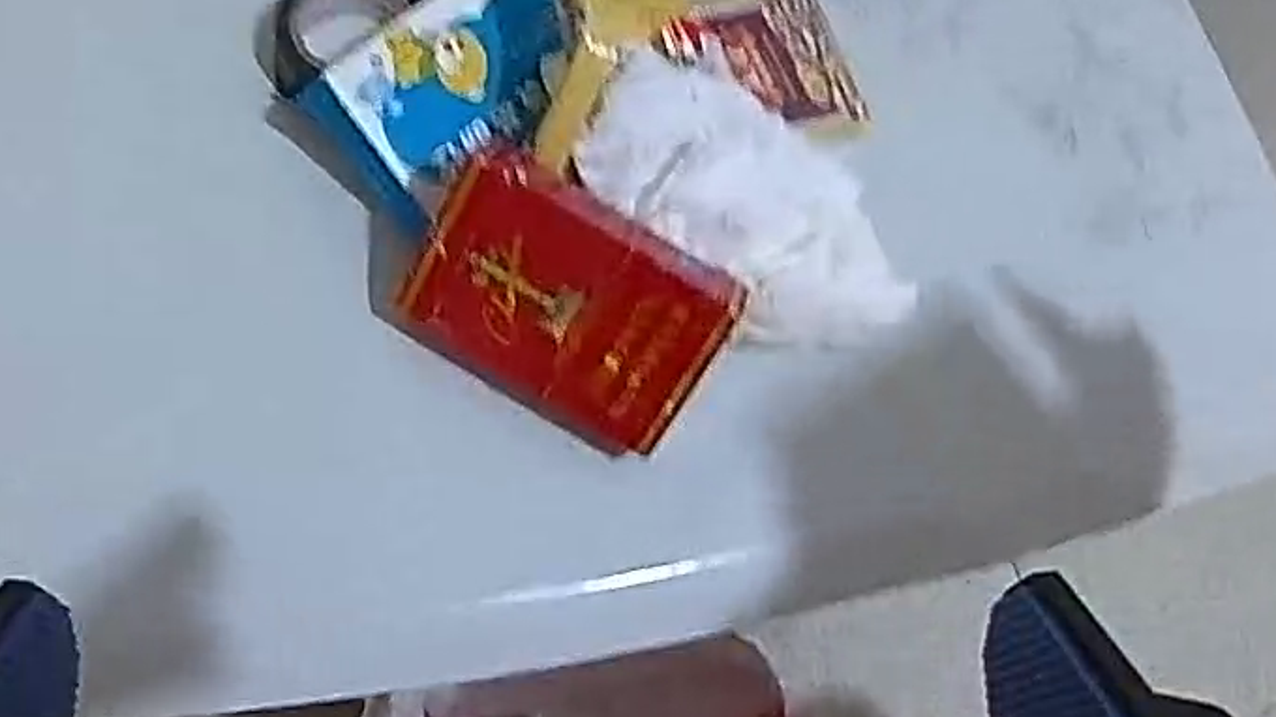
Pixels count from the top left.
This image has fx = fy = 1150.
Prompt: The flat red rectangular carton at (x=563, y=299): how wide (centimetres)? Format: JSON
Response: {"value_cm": 6.2}

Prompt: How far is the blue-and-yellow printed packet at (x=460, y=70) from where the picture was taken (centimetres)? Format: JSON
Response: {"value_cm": 35.9}

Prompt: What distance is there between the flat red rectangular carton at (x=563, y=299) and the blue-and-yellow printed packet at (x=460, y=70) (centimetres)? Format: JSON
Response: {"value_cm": 8.6}

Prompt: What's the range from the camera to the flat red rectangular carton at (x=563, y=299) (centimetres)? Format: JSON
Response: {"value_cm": 32.2}

